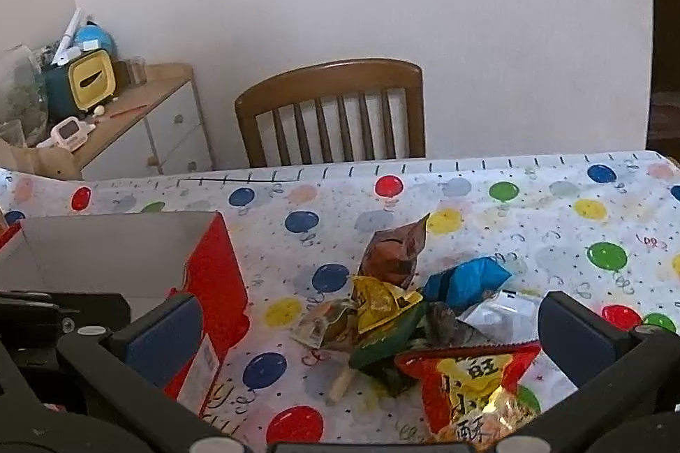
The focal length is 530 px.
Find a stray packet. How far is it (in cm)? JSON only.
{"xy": [394, 250], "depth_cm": 44.8}
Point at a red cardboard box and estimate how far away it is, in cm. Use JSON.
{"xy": [145, 260], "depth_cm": 49.9}
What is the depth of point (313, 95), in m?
1.198
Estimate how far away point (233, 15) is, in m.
1.293
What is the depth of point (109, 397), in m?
0.065
